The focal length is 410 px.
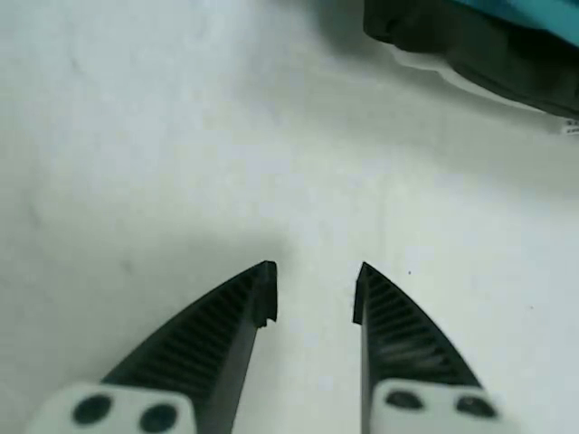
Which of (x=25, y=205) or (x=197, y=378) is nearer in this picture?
(x=197, y=378)

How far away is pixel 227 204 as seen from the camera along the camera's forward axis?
0.495 feet

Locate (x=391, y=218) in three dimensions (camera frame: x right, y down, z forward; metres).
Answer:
(0.038, 0.000, 0.165)

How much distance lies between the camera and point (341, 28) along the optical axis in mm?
177

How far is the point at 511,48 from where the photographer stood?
14.5 centimetres

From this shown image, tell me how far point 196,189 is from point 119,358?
62 mm

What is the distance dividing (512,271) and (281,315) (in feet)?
0.330

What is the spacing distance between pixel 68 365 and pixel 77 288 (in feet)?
0.079

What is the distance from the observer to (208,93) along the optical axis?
158 mm

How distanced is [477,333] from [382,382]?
0.325ft

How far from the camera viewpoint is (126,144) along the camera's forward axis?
0.147m

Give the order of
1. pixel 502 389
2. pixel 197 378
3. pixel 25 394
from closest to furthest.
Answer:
pixel 197 378 → pixel 25 394 → pixel 502 389

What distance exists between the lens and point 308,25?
17.4 centimetres

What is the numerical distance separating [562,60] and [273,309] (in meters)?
0.134

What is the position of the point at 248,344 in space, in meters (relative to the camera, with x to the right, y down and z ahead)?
(-0.014, 0.035, 0.111)

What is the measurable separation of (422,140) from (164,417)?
0.479 feet

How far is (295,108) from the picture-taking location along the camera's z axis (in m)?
0.165

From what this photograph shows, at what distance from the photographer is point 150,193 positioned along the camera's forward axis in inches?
5.73

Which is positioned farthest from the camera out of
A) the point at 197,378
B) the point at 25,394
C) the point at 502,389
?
the point at 502,389

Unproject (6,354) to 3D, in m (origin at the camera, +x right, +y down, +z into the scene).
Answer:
(-0.091, 0.043, 0.126)

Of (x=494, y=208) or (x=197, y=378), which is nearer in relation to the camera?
(x=197, y=378)

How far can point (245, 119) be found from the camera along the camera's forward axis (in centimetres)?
15.9
